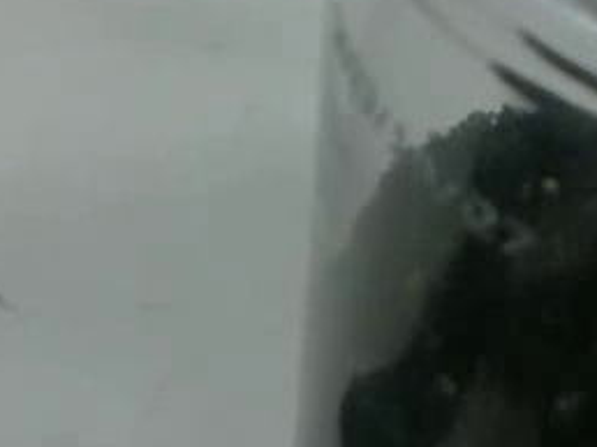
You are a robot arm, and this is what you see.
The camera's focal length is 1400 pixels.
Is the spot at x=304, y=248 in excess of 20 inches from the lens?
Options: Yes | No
No
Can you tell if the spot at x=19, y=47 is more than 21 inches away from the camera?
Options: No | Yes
No
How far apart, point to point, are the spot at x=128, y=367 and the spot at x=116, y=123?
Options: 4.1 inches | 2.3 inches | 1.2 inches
2.3 inches
